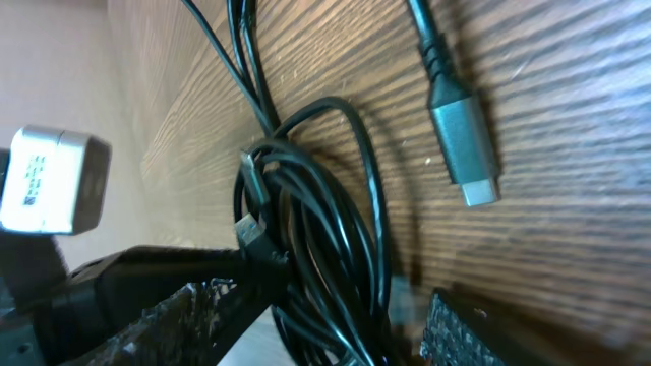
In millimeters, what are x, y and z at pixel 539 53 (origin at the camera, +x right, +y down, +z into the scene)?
(47, -28, 71)

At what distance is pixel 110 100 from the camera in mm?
742

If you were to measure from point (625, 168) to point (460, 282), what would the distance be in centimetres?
5.1

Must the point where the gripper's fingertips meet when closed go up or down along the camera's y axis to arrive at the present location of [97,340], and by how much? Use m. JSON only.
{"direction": "down", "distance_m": 0.025}

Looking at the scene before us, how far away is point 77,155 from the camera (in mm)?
135

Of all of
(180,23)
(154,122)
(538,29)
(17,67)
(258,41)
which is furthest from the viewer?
(17,67)

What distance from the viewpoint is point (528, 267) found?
0.081 meters

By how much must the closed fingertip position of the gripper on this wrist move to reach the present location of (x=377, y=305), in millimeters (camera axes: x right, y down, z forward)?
(19, 7, 15)

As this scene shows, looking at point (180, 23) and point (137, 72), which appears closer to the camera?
point (180, 23)

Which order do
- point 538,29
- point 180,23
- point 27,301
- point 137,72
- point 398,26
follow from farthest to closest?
point 137,72 → point 180,23 → point 27,301 → point 398,26 → point 538,29

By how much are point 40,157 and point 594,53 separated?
0.179 metres

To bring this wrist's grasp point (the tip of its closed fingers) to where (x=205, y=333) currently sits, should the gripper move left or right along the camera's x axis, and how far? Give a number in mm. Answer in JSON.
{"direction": "left", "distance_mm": 30}

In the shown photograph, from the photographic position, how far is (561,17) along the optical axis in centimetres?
6.7

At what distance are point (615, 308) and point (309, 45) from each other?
0.127 m

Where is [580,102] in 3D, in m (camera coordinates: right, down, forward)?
(0.052, -0.016, 0.066)

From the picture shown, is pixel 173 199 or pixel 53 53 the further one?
pixel 53 53

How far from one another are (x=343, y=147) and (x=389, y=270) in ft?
0.165

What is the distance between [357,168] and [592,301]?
7.8 cm

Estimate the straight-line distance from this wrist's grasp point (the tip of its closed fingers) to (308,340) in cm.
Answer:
5.3

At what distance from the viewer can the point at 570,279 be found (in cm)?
7.4

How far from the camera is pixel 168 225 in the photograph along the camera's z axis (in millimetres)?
558

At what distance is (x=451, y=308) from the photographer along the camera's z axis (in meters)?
0.079

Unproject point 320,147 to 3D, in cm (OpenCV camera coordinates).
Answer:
(-0.1, -1.5, 14.4)

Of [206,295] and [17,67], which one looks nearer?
[206,295]

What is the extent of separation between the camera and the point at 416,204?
0.348 feet

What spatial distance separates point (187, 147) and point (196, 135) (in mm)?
47

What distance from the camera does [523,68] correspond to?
0.242 feet
